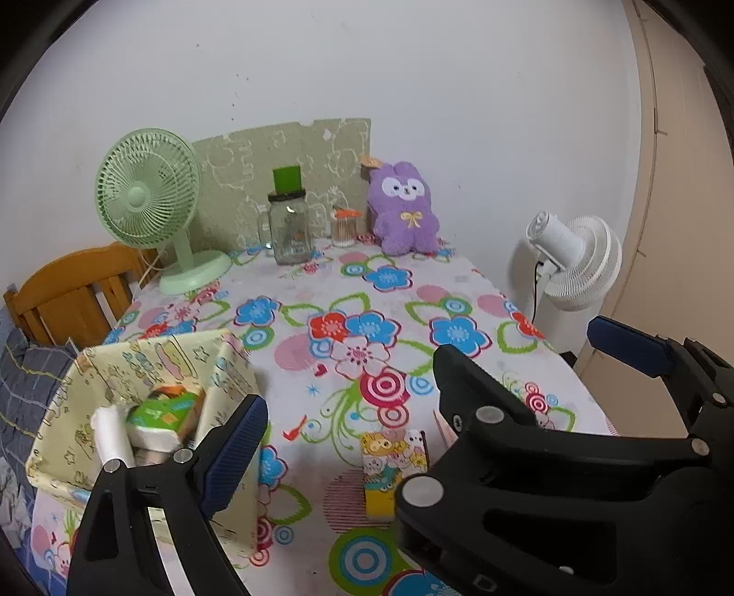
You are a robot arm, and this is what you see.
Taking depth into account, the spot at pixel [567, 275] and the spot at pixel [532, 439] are 74.4 cm apart.
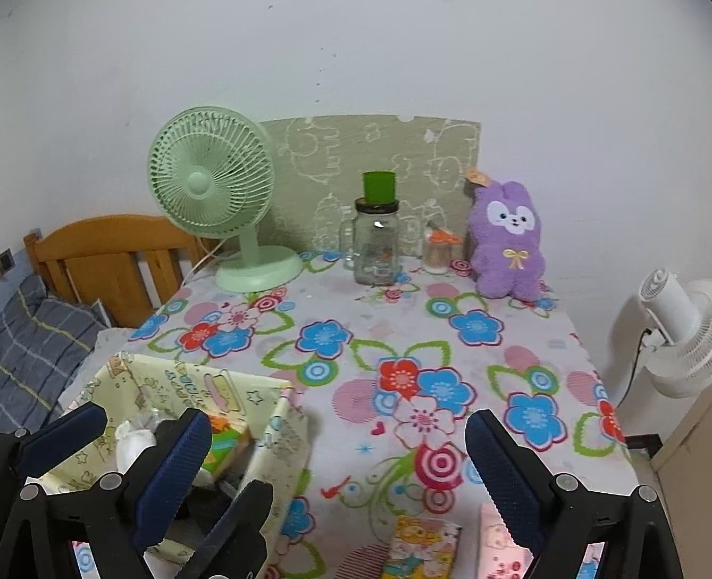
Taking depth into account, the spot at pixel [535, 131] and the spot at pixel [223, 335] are 65.2 cm apart.
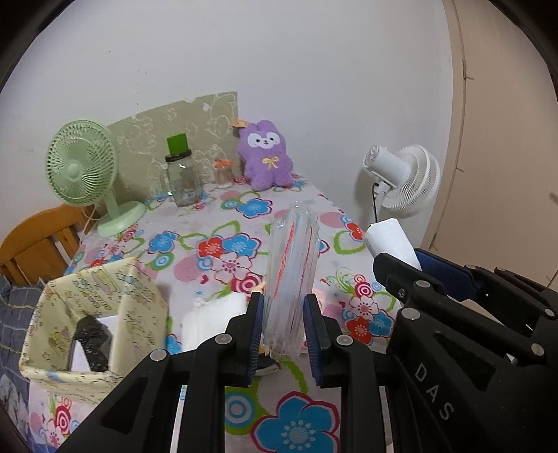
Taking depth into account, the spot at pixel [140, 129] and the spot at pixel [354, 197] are 84.5 cm apart.
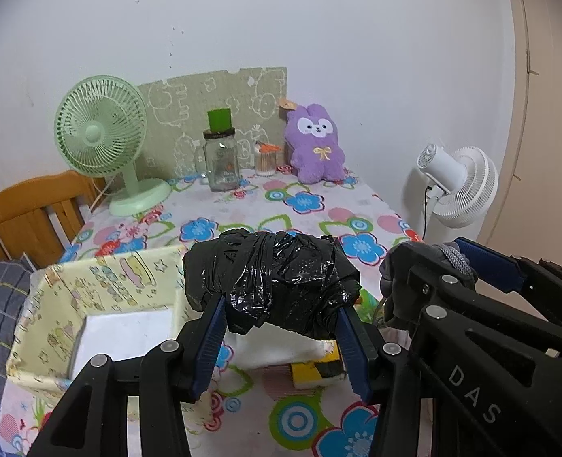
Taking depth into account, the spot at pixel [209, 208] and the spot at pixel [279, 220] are 15.7 cm apart.
